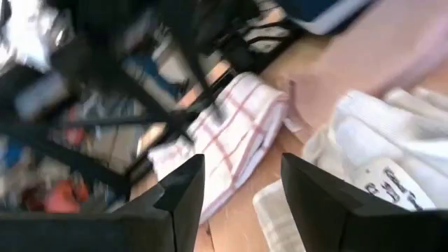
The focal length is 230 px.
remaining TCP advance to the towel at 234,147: 18.1 cm
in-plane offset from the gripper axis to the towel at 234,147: right 0.4 cm, then down 7.8 cm
